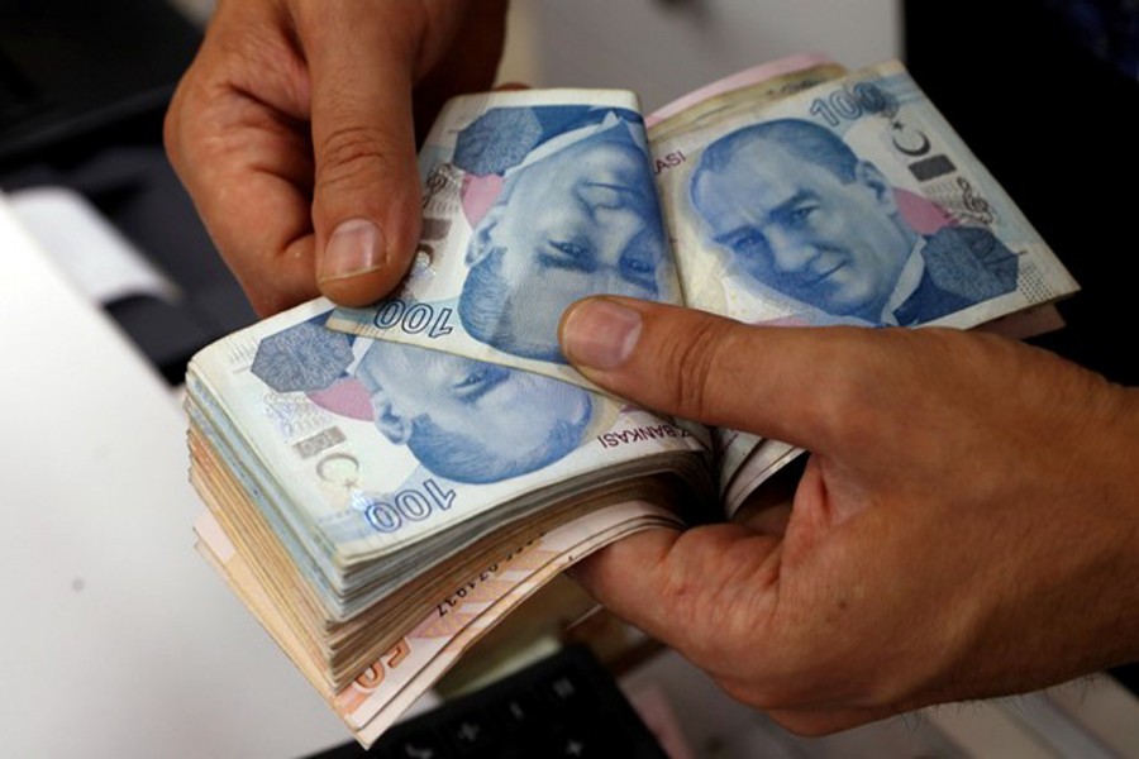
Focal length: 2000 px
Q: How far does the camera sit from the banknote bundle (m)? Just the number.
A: 0.424
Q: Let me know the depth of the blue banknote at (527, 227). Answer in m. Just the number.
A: 0.445
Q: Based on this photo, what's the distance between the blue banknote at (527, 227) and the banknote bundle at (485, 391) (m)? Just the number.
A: 0.043
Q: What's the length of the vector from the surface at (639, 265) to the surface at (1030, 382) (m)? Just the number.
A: 0.096
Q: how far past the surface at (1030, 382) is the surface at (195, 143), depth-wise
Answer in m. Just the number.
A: 0.093
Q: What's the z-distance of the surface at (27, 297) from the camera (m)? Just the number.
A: 0.546
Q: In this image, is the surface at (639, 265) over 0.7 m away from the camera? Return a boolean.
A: False
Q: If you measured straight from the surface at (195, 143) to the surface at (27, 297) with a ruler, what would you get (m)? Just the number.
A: 0.097
